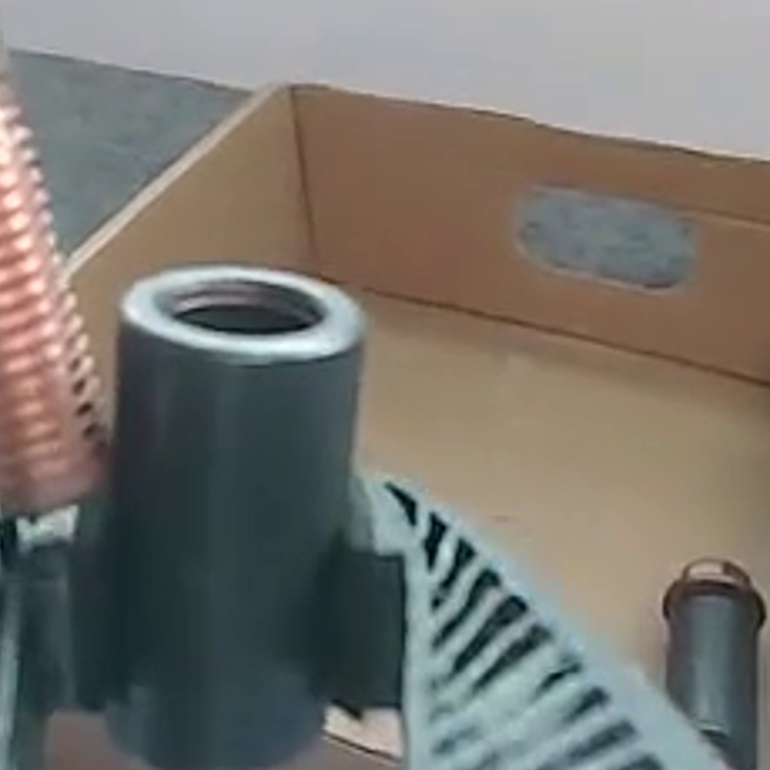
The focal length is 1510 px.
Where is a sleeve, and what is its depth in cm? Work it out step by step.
Position in the image: (225, 503)
Opposite edges: (78, 520), (369, 520)
Apparent size = 369 - 78 = 291 px
True size ~ 2.3 cm
Depth = focal length * true size / apparent size = 1510 * 2.3 / 291 = 11.9 cm
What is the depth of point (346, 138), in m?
0.408
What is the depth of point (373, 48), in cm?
52.7
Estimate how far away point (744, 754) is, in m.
0.277
